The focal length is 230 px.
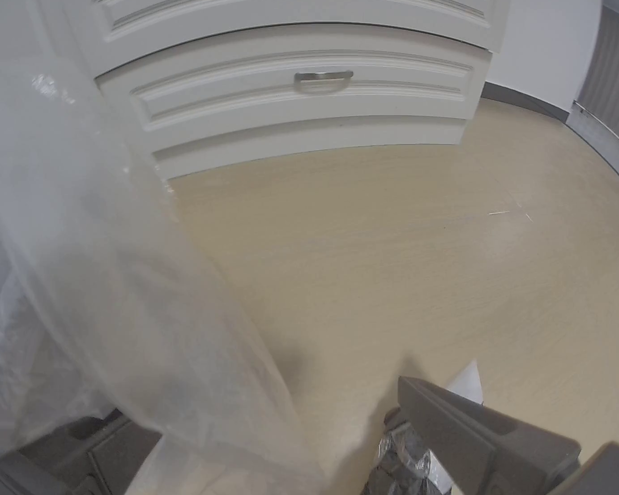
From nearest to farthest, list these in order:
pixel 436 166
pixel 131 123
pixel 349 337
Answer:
1. pixel 349 337
2. pixel 131 123
3. pixel 436 166

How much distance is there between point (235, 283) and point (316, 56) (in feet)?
1.325

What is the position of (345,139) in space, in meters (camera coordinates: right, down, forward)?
(0.084, -0.243, 0.504)

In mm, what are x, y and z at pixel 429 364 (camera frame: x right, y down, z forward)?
(142, 132, 236)

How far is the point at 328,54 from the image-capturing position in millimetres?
347

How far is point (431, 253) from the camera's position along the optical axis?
33.6 centimetres

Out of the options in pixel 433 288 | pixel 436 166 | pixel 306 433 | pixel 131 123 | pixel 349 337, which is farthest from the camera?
pixel 436 166

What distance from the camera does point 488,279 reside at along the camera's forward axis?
0.307 meters

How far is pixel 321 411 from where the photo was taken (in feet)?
0.681

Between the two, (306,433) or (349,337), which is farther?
(349,337)

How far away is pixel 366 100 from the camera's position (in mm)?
428

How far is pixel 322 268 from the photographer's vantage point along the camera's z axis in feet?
1.049

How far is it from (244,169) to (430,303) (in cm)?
42.7

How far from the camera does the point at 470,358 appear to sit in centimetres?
23.7

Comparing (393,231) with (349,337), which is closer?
(349,337)

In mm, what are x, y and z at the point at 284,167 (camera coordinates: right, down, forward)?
(-49, -169, 476)

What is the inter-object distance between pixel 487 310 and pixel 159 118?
2.062 ft

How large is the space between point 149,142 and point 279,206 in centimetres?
30.1

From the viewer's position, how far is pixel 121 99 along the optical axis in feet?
0.979

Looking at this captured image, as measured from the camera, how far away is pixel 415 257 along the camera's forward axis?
0.332 m

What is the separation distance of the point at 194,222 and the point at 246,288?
0.578ft

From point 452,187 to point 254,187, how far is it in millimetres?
404

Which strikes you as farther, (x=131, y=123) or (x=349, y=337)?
(x=131, y=123)
